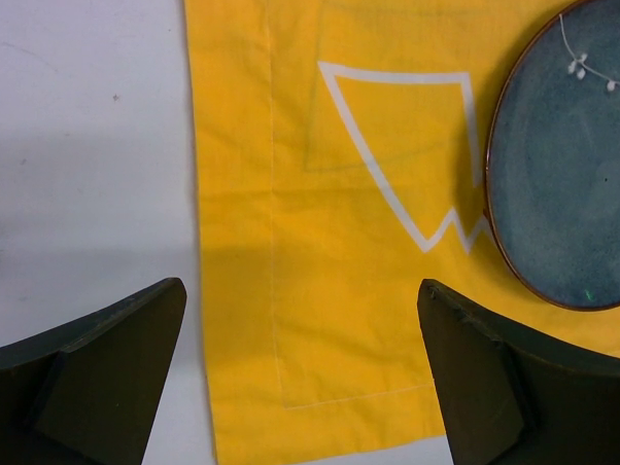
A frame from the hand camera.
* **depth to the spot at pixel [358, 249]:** 24.9cm.
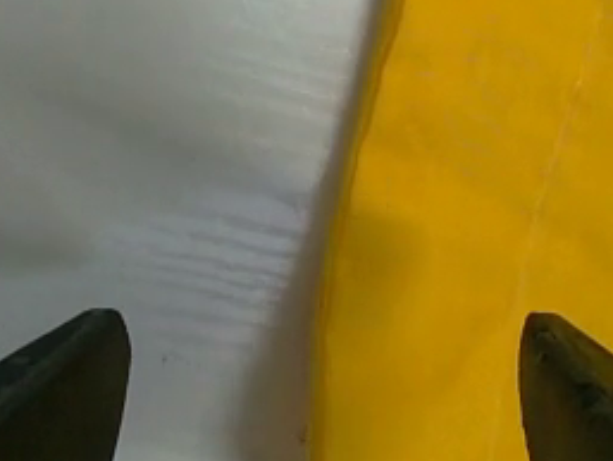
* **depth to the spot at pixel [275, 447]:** 18.3cm.
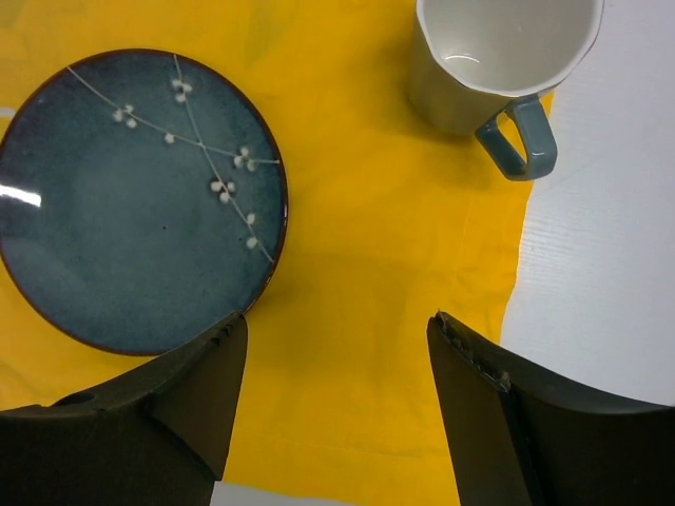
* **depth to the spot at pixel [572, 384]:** 8.2cm.
